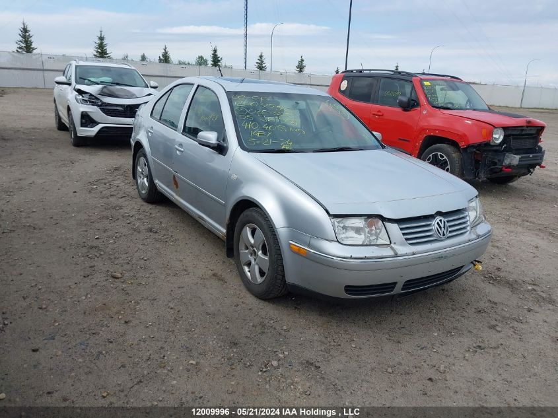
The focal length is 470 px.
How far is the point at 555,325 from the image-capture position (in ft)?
11.9

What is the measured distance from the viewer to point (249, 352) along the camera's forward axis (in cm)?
306

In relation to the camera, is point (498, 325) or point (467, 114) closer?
point (498, 325)

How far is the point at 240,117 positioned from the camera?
13.9 feet

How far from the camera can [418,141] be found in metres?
7.77

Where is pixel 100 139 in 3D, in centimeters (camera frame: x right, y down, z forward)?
(-407, -158, 1073)

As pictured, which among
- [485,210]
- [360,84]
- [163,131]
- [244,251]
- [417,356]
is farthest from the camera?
[360,84]

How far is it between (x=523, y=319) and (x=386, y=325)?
1135 millimetres

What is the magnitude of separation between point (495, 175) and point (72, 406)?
22.1 ft

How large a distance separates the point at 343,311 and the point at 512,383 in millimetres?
1222

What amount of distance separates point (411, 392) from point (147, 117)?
4.42 meters

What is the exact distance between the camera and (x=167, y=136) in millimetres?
5059

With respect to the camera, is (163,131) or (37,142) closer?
(163,131)

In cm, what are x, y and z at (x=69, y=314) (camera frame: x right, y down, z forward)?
(-150, 76, 337)

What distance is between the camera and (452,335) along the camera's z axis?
338 cm

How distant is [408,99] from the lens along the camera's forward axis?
779 centimetres

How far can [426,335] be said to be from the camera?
11.1 ft

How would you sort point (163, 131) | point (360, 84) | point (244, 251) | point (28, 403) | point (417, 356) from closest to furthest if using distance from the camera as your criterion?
point (28, 403) → point (417, 356) → point (244, 251) → point (163, 131) → point (360, 84)

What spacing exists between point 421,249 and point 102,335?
2.21 m

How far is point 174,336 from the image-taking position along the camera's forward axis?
3.19 meters

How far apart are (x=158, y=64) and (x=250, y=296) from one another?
43.3m

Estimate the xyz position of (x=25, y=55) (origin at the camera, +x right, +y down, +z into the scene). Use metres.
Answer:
(-20.05, -12.16, 37.31)

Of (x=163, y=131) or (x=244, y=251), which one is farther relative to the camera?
(x=163, y=131)
